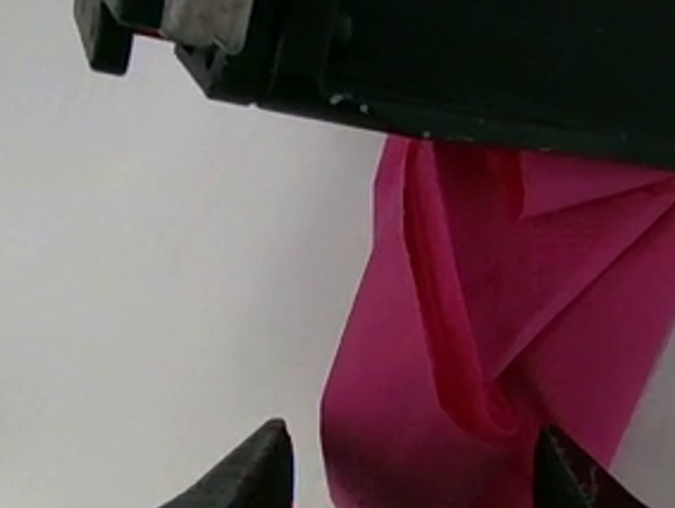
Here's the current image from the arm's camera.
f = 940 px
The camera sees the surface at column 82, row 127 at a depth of 22.2 cm.
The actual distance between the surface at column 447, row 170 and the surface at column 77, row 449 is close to 11.9 cm.
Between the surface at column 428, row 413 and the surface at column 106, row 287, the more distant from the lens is the surface at column 106, row 287.
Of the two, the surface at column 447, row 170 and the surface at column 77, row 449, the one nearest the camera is the surface at column 447, row 170.
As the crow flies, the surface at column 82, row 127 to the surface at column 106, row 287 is 3.8 cm.
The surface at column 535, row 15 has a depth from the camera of 11.6 cm.
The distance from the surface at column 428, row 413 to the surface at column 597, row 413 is 3.4 cm.
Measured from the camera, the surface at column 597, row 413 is 15.4 cm away.
